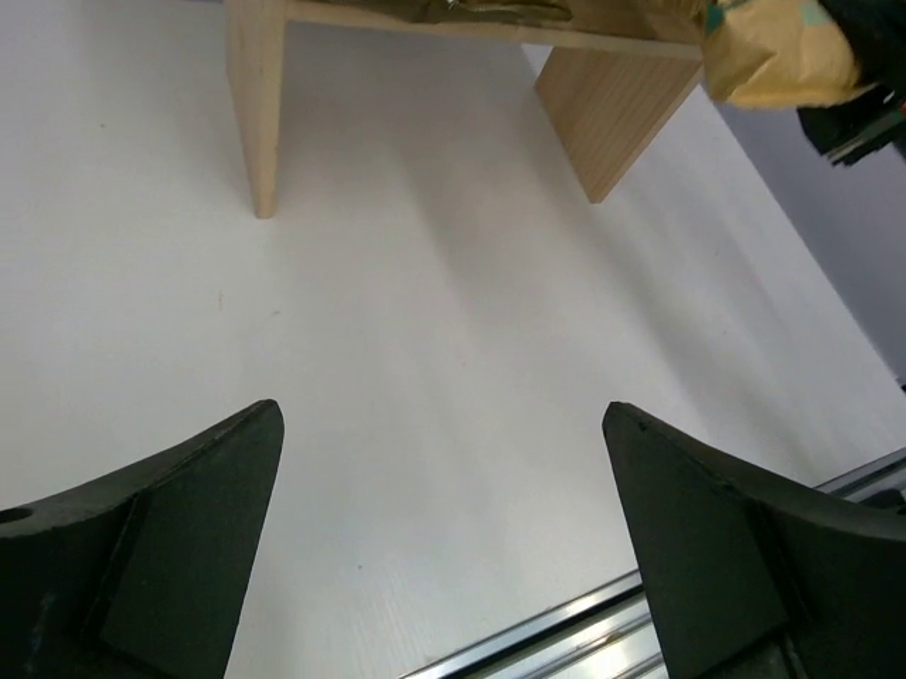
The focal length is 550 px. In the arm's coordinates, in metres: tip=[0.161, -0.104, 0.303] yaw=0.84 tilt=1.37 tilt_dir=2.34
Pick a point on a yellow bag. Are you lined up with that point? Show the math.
Yellow bag: pixel (775, 53)
Going straight down, the gripper lands at: (328, 554)
Offset right in the image ≈ 0.178 m
Offset up in the image ≈ 0.225 m
Image right, in the arm's axes = (cos(yaw), sin(yaw)) = (cos(0.84), sin(0.84)) = (0.667, 0.745)
Image up, in the arm's axes = (-sin(yaw), cos(yaw)) = (-0.745, 0.667)
Move = offset right · image right + offset up · image up = 0.178 · (0.667, 0.745) + 0.225 · (-0.745, 0.667) = (-0.049, 0.283) m
Target = tip + move = (0.161, -0.104) + (-0.049, 0.283) = (0.112, 0.179) m
Length of the move = √((-0.049)² + 0.283²) = 0.287 m
Lined up (within 0.02 m)? 0.287 ≥ 0.02, so no
